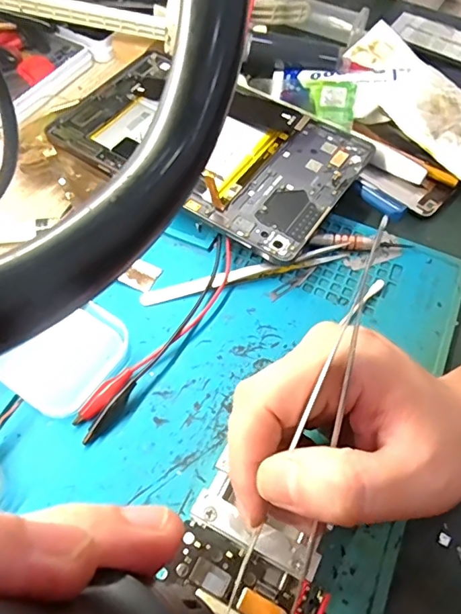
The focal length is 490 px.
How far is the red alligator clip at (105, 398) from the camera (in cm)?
26.2
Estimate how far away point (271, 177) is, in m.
0.346
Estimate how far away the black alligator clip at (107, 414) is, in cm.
25.9
